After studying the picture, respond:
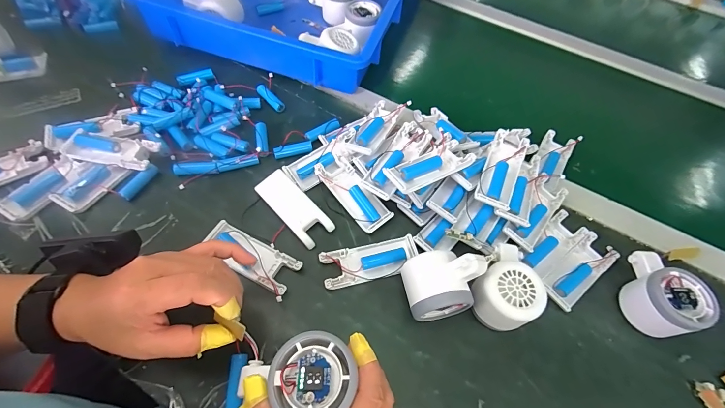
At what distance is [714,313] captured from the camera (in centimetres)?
31.3

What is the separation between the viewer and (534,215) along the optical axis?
39.5cm

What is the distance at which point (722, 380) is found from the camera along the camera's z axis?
32.8 cm

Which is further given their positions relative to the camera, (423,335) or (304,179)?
(304,179)

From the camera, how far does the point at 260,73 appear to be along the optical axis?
50.3cm

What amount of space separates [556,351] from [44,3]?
2.844 feet

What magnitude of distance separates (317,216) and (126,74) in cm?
37.7

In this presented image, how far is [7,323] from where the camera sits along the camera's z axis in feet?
0.85

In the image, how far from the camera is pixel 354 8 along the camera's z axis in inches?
20.74

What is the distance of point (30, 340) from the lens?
0.811 ft

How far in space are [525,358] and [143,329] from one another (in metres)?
0.34

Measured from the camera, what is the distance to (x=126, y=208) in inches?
15.30

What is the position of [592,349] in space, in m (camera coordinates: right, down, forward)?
(0.232, 0.147, 0.339)

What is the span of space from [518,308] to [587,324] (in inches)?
4.29

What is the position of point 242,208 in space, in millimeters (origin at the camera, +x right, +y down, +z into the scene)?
(-141, 5, 394)

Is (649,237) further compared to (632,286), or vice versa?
(649,237)

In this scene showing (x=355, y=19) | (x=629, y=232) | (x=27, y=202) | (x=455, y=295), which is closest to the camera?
(x=455, y=295)

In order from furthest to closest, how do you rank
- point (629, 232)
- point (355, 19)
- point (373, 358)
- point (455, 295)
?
point (355, 19), point (629, 232), point (455, 295), point (373, 358)

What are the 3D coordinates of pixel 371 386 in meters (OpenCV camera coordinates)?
(0.006, 0.122, 0.224)

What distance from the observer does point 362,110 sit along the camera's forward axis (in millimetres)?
485

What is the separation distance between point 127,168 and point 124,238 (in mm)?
129

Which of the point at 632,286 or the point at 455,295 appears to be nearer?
the point at 455,295

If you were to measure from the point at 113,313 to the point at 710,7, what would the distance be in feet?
3.77
